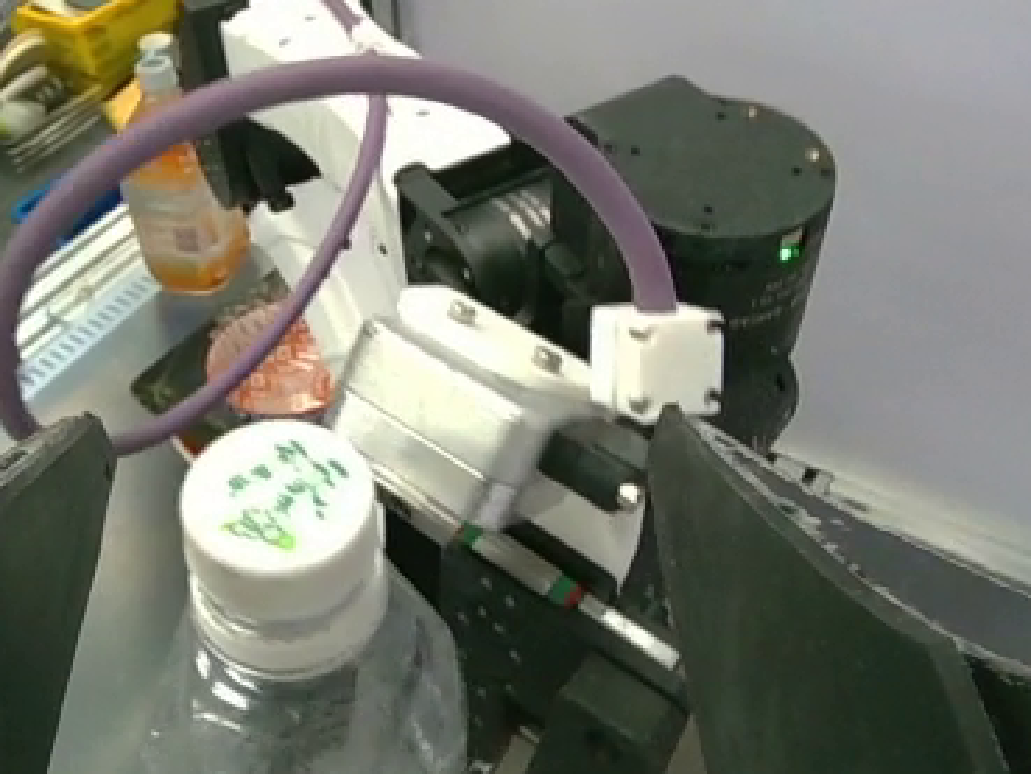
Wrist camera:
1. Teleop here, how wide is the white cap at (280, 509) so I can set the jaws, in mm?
around 28mm
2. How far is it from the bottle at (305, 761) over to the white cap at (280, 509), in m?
around 0.050m
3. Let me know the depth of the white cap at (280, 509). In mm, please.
around 160mm
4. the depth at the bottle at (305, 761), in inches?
around 7.1in
